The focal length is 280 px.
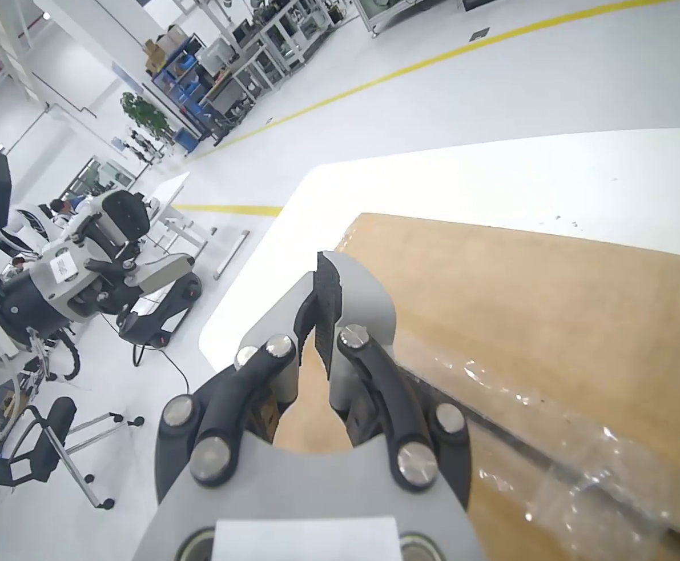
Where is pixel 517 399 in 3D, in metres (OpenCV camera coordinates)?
(0.086, 0.058, 0.135)

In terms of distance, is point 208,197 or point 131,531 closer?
point 131,531

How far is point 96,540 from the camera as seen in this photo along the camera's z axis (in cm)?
132.7

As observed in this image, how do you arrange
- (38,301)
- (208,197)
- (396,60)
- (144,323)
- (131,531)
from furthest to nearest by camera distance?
(208,197)
(396,60)
(144,323)
(131,531)
(38,301)

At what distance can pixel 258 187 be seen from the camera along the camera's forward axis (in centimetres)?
261.7

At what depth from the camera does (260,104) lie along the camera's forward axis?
14.895ft

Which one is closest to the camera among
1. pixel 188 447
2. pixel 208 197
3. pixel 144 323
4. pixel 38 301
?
pixel 188 447

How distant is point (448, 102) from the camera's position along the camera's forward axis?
1.63 meters

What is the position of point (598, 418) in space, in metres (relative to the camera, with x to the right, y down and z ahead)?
(0.110, 0.059, 0.115)

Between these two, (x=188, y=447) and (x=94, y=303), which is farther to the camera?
(x=94, y=303)

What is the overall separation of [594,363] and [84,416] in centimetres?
329.3

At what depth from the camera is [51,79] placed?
14.168ft

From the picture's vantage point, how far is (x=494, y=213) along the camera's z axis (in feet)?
1.26

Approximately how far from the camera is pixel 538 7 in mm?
1582

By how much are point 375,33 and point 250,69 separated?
2.44m

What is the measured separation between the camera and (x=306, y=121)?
2.80 m

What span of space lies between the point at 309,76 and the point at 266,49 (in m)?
1.20

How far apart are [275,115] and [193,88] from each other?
2.08 metres

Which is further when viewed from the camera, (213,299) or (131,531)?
(213,299)

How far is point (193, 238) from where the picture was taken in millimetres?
2457

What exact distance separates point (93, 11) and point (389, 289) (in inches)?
255.15

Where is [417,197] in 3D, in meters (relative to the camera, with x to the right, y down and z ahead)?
(0.133, -0.147, 0.485)

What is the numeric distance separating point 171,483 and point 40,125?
25.879 feet
